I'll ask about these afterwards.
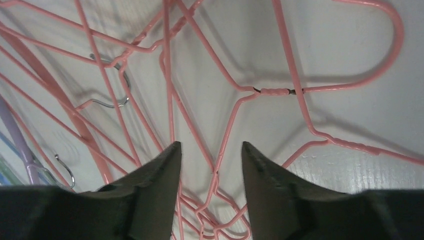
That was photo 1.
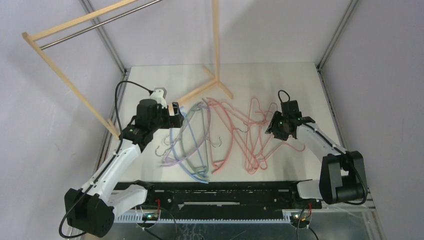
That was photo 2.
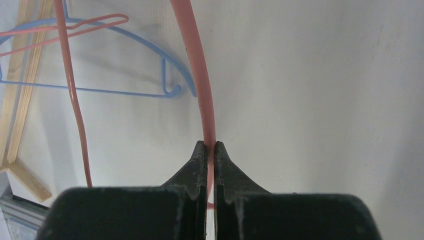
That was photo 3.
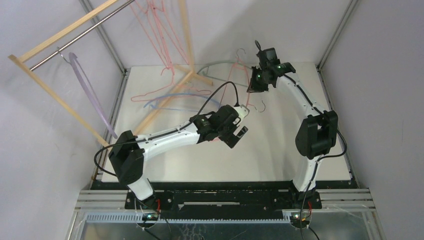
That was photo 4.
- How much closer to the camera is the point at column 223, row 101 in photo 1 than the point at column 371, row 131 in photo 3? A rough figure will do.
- 3 in
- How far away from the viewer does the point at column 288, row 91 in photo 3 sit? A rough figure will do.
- ~11 in
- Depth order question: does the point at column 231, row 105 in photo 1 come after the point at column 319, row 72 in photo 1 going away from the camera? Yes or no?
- yes
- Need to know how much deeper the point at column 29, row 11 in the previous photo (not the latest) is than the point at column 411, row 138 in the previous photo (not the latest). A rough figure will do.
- ~4 in
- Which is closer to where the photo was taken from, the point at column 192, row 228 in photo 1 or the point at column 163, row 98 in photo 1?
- the point at column 163, row 98 in photo 1
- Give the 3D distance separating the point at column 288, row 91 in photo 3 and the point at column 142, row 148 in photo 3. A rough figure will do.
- ~11 in
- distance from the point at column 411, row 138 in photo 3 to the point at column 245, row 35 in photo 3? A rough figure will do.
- ~9 in
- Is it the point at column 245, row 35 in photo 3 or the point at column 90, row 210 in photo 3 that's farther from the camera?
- the point at column 245, row 35 in photo 3
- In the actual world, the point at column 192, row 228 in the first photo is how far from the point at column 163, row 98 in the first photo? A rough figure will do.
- ~7 in
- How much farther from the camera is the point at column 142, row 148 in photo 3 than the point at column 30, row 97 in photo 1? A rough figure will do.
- 5 in
